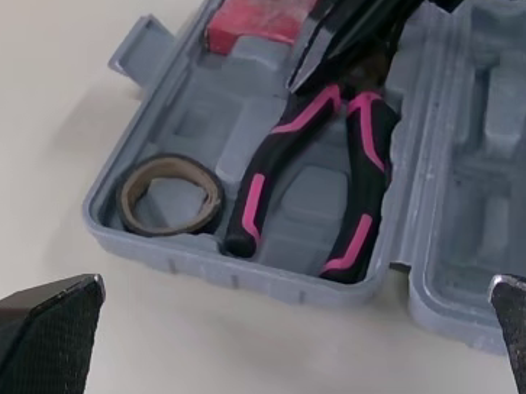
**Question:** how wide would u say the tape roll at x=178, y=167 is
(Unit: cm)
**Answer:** 4.3

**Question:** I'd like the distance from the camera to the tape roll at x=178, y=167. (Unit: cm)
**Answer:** 24.3

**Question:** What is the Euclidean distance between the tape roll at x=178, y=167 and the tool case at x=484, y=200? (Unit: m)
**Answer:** 0.128

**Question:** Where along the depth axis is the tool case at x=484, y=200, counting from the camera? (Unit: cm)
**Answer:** 23.5

